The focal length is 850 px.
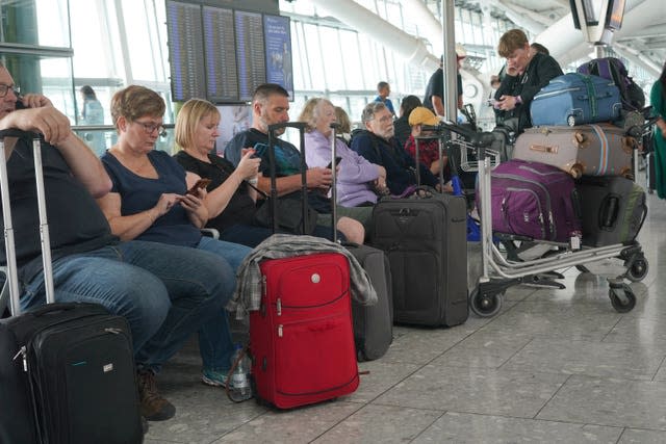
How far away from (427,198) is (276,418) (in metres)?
1.58

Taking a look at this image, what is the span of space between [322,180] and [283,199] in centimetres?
21

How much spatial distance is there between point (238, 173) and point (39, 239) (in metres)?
1.00

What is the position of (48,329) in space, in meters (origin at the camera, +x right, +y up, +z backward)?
(-0.71, -0.27, -2.13)

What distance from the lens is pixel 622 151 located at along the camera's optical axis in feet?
14.7

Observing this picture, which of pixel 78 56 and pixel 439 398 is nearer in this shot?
pixel 439 398

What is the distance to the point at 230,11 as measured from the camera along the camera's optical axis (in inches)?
203

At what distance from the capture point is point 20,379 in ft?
7.01

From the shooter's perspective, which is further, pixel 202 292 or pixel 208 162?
pixel 208 162

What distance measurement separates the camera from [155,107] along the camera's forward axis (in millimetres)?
3000

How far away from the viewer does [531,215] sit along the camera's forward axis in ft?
14.4

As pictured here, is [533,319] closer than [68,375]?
No

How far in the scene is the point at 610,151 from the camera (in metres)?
4.43

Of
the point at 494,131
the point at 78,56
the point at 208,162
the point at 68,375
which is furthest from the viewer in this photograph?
the point at 78,56

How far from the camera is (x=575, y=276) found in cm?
518

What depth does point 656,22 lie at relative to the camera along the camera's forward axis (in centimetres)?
2423

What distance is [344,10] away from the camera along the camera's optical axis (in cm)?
1609

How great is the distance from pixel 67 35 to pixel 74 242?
203 centimetres

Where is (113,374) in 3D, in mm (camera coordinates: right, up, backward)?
(-569, -397, -2205)

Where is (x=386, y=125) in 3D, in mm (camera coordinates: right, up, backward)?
(317, 572, -5020)

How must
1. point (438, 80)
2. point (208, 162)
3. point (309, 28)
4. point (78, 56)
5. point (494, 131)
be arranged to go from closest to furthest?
point (208, 162) < point (494, 131) < point (438, 80) < point (78, 56) < point (309, 28)

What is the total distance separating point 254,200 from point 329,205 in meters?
0.56

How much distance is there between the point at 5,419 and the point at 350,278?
1261 millimetres
